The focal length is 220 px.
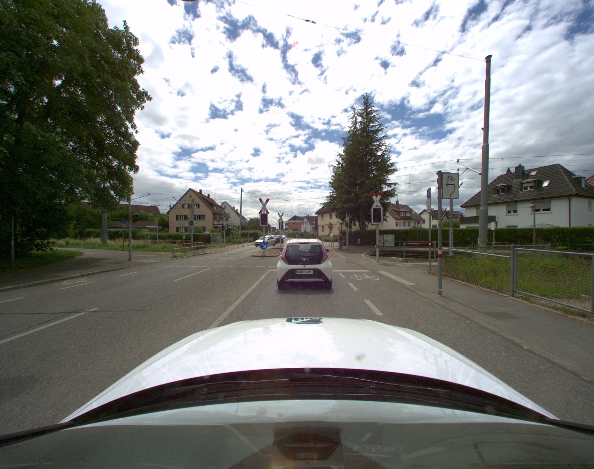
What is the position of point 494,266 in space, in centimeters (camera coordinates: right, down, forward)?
(622, 106, 715)

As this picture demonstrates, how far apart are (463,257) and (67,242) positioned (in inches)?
1493

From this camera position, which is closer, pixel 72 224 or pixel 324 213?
pixel 72 224

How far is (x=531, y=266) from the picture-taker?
7.31m

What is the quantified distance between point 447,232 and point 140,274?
86.4 ft

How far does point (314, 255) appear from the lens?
6223 millimetres

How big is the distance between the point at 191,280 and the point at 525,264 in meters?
11.4

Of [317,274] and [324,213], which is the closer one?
[317,274]

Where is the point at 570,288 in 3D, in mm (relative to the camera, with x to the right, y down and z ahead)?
(6307, 1287, 5201)

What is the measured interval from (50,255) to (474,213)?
48.0 meters

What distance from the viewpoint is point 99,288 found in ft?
22.5

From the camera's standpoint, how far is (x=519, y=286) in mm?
5549

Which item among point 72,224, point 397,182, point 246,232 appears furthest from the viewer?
point 246,232

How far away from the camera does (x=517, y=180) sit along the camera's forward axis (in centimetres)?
3231

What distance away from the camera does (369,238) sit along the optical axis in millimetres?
27015

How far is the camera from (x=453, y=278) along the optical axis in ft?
23.6

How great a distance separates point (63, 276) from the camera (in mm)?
8670

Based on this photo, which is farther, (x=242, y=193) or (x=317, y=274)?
(x=242, y=193)

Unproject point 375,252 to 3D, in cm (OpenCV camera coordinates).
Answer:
(756, 192, 2254)

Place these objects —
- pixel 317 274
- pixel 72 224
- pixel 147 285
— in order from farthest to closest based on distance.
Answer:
pixel 72 224, pixel 147 285, pixel 317 274

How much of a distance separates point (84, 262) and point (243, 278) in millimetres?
11247

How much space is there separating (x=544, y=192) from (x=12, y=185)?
45.7 m

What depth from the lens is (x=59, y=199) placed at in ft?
29.7
